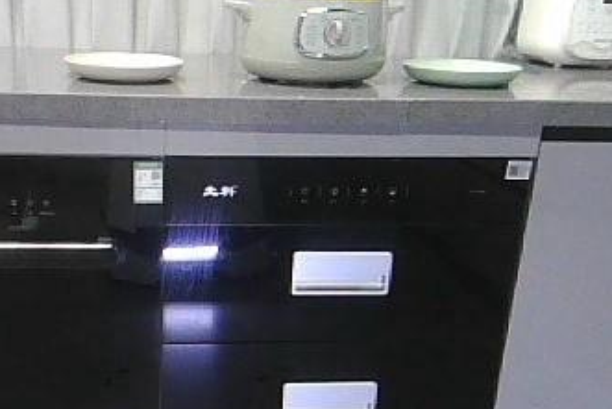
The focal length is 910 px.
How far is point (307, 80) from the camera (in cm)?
147.6
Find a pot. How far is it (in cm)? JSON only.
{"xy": [311, 39], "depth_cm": 143.4}
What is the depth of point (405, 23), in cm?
197.6
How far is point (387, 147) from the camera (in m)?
1.43
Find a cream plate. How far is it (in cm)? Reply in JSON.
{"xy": [104, 63], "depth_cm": 154.0}
